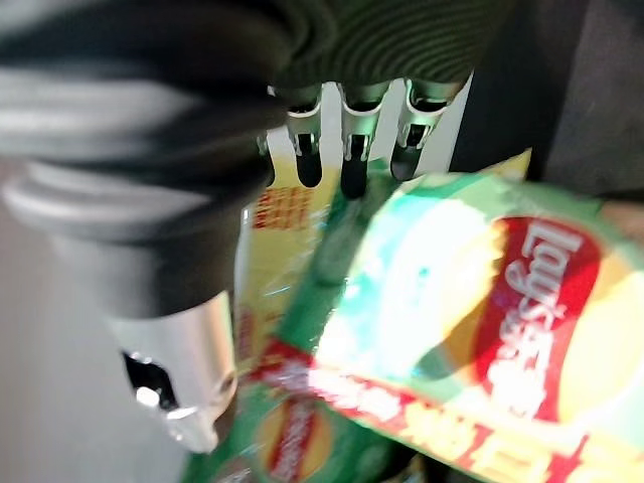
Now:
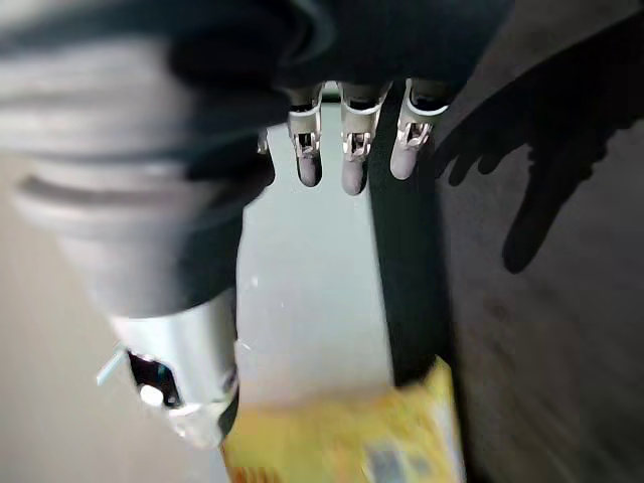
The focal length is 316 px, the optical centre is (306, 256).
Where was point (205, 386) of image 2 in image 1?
on the gripper
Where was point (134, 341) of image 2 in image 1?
on the gripper
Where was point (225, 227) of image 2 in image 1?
on the gripper
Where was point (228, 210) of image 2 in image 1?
on the gripper
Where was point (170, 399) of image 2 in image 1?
on the gripper
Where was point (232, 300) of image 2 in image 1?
on the gripper
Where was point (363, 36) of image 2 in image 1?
on the gripper
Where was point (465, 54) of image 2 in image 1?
on the gripper
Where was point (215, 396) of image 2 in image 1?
on the gripper
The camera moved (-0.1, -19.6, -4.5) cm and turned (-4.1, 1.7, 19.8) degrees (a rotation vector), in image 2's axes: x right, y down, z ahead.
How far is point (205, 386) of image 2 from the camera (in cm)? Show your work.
Same point in image 1: it moves with the camera, so can't triangulate
Depth: about 8.2 cm
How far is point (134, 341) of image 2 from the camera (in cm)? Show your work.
Same point in image 1: it moves with the camera, so can't triangulate
Depth: about 7.2 cm
